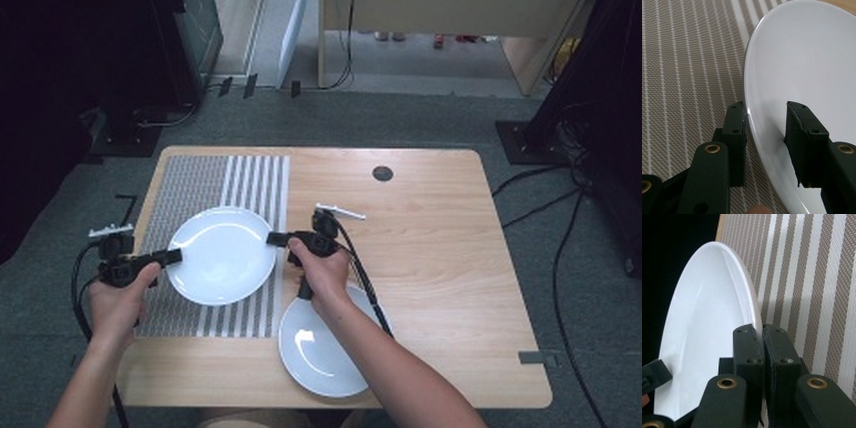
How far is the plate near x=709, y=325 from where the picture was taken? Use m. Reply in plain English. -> Maybe 0.188 m.
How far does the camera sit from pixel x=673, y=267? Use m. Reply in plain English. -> Depth: 1.003 m.
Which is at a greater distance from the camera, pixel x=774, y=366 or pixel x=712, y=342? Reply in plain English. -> Pixel x=712, y=342 is the farther one.
